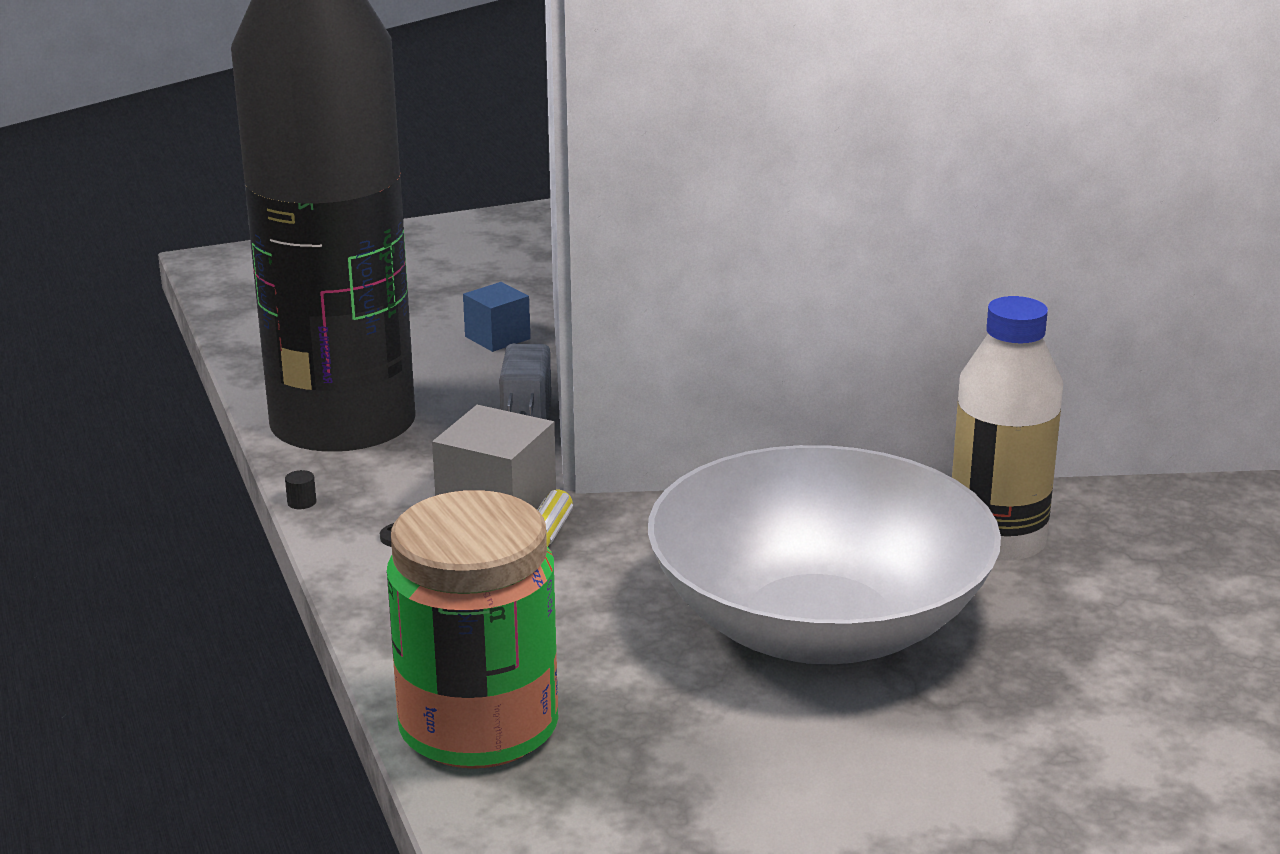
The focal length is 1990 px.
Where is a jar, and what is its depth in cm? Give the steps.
Pixel: (473, 628)
Endpoints: (467, 491), (478, 767)
Span in the image = √((478 − 467)² + (767 − 491)²) = 276 px
Physical span ≈ 12.3 cm
Depth = focal length × physical span / span in the image = 1990 × 12.3 / 276 = 88.7 cm
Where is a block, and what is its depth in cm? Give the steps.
Pixel: (496, 316)
Endpoints: (495, 283), (498, 349)
Span in the image = √((498 − 495)² + (349 − 283)²) = 66 px
Physical span ≈ 4.5 cm
Depth = focal length × physical span / span in the image = 1990 × 4.5 / 66 = 135.7 cm
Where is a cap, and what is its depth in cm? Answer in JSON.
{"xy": [300, 489], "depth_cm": 110.1}
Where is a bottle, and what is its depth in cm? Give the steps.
Pixel: (1011, 424)
Endpoints: (956, 423), (1058, 432)
Span in the image = √((1058 − 956)² + (432 − 423)²) = 102 px
Physical span ≈ 5.2 cm
Depth = focal length × physical span / span in the image = 1990 × 5.2 / 102 = 101.5 cm
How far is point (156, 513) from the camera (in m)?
2.375
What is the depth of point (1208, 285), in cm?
108.5
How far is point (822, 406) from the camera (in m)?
1.105
